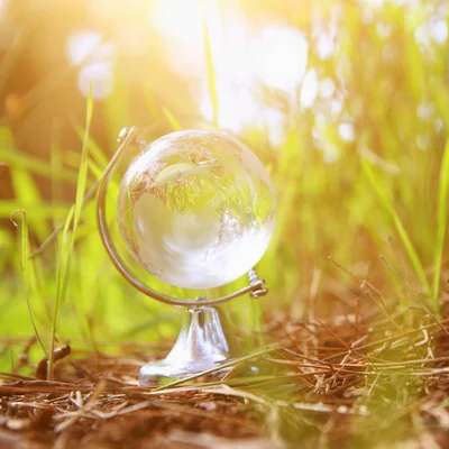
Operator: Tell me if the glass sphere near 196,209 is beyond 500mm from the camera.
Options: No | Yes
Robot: No
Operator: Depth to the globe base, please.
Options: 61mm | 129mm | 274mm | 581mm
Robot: 274mm
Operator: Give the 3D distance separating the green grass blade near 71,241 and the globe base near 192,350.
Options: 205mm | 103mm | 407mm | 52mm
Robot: 52mm
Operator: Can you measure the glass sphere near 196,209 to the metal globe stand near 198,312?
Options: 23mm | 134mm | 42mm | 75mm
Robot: 42mm
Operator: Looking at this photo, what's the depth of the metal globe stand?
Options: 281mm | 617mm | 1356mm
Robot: 281mm
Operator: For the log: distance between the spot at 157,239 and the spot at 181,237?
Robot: 8mm
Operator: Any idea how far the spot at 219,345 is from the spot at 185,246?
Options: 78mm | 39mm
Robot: 39mm
